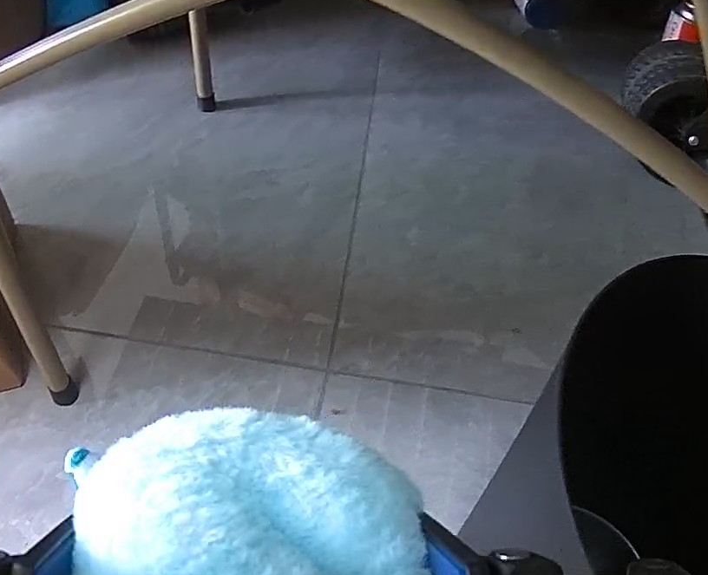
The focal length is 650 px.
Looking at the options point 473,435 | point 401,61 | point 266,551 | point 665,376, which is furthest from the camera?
point 401,61

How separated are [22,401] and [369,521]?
48.9 centimetres

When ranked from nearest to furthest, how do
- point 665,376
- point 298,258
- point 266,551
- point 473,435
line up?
point 266,551 < point 665,376 < point 473,435 < point 298,258

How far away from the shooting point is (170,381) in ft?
1.75

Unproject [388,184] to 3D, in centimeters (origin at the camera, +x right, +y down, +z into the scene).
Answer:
(3.9, -11.4, 71.2)

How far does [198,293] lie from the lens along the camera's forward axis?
0.60 meters

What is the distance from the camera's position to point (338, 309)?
0.60 meters

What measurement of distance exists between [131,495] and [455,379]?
0.47 metres

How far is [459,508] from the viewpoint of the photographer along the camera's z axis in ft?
1.58

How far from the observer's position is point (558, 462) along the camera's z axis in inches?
8.30

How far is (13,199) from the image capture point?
0.67m

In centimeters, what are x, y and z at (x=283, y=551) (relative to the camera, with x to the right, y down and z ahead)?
(-1.2, 4.7, 10.9)

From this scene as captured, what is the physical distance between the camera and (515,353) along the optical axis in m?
0.58

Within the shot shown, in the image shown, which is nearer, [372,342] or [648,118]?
[372,342]

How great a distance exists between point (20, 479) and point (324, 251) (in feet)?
1.16

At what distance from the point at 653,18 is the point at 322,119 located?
700 mm

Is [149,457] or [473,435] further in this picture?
[473,435]

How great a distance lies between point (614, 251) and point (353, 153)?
1.034 ft

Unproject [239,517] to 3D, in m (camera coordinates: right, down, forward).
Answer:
(-0.020, 0.042, 0.111)

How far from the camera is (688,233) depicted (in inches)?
28.27

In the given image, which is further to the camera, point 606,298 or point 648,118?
point 648,118

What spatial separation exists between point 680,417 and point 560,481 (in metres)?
0.22

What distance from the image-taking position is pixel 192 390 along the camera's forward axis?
0.53 m
